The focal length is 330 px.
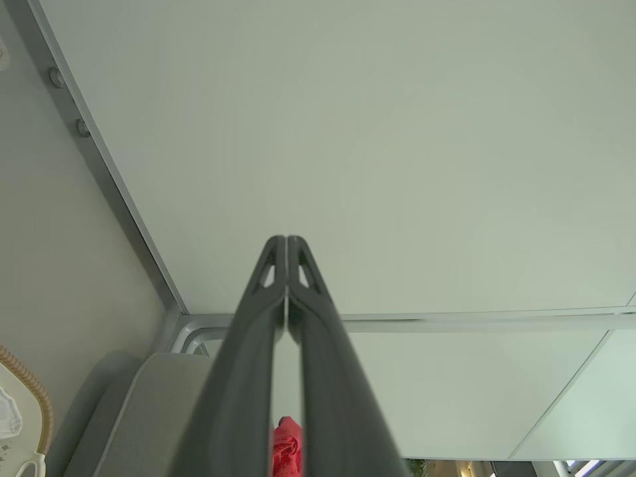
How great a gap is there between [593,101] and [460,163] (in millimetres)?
208

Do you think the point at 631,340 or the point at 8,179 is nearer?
the point at 8,179

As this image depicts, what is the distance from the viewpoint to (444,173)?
619 mm

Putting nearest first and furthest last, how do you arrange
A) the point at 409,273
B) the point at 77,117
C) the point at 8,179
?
1. the point at 8,179
2. the point at 77,117
3. the point at 409,273

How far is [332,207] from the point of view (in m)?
0.669

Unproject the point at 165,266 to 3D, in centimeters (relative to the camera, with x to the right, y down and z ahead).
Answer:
(-38.4, 7.2, 77.6)

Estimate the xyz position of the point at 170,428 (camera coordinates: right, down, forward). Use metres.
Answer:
(-0.254, 0.332, 0.535)

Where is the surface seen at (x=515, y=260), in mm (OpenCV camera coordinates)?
(425, 46, 747)

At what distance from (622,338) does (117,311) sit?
127.3 cm

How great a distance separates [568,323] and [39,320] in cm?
117.7

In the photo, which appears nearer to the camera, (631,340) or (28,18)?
(28,18)

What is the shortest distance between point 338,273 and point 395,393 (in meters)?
0.573

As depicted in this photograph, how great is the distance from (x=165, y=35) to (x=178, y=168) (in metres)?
0.235

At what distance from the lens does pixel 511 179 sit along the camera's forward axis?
621mm

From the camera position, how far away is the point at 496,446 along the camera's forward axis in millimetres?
1343

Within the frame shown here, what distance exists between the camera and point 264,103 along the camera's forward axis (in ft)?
1.763

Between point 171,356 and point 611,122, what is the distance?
0.925 meters

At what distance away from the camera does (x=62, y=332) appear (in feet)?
1.778

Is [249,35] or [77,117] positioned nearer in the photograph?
[249,35]

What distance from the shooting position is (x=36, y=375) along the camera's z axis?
0.483 m

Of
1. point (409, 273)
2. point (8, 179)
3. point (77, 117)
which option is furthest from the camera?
point (409, 273)

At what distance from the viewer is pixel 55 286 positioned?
0.534 m

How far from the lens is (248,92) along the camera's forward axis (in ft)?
1.719
